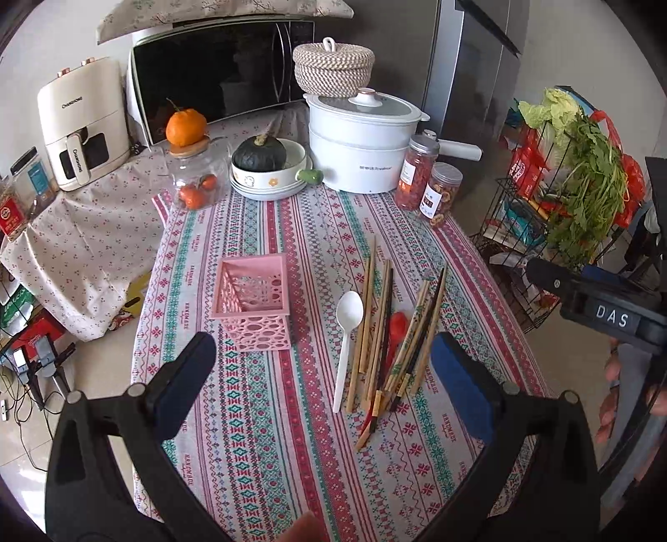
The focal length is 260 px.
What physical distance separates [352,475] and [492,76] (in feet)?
3.650

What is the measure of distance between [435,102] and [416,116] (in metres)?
0.221

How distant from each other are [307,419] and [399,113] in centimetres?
50.8

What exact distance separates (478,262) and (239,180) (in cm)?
47.2

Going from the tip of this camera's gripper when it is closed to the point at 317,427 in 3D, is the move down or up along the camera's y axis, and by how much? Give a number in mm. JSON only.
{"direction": "down", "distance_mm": 149}

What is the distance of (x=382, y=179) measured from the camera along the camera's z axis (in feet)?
1.551

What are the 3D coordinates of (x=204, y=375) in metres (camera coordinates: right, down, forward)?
(-0.048, 0.046, 0.090)

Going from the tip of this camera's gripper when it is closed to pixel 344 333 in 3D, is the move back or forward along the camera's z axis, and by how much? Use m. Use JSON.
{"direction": "forward", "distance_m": 0.180}

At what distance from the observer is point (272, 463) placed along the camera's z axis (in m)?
0.210

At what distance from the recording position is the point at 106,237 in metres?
0.487

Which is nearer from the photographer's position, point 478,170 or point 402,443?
point 402,443

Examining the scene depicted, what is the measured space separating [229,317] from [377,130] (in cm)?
36.6

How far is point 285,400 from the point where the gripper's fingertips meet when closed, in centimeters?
18.5

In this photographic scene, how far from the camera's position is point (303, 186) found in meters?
0.493

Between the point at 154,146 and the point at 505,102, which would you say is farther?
the point at 505,102

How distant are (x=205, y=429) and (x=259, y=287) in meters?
0.190

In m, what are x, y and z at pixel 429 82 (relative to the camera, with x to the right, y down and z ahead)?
(0.276, -0.461, 0.496)

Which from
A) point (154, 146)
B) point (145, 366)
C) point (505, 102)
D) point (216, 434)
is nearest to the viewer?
point (216, 434)

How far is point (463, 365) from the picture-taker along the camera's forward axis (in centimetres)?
7.9

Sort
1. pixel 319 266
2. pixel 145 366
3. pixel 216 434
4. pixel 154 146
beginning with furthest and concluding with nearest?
pixel 154 146
pixel 319 266
pixel 145 366
pixel 216 434

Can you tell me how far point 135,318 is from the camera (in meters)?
0.620

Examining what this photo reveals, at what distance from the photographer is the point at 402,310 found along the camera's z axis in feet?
1.137

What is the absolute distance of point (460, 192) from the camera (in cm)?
102.8

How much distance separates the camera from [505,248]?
507mm

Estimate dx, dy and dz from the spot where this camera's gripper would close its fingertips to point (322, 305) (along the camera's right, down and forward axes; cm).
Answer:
(0.1, 2.4, 21.9)

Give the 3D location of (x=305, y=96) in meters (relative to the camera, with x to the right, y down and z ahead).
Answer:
(-0.034, -0.341, 0.450)

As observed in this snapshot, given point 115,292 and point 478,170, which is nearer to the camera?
point 115,292
